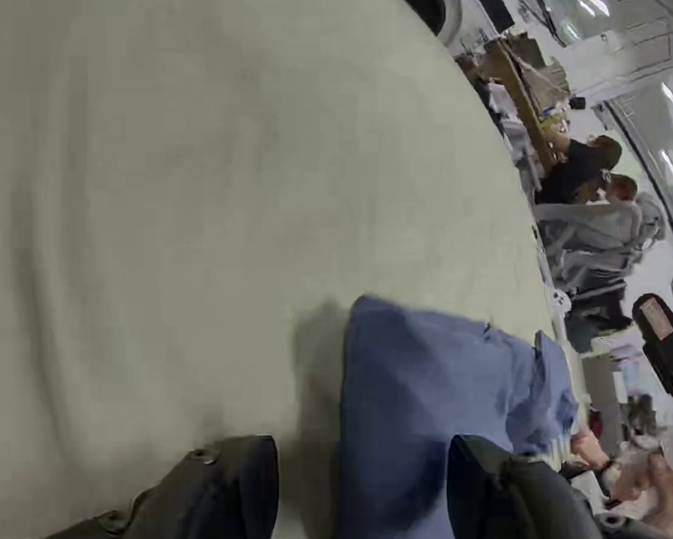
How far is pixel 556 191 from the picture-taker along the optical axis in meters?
1.39

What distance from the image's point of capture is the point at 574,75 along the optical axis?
4542 mm

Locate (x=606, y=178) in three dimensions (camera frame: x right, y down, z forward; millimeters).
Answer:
(1328, -473, 1316)

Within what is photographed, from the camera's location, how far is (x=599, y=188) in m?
1.33

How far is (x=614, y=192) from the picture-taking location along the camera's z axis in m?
1.61

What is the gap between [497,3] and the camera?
36.17 inches

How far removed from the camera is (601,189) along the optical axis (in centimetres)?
133.5

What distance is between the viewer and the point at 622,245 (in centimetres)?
116.3

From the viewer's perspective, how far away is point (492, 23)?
3.267ft

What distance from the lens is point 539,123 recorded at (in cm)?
140.4
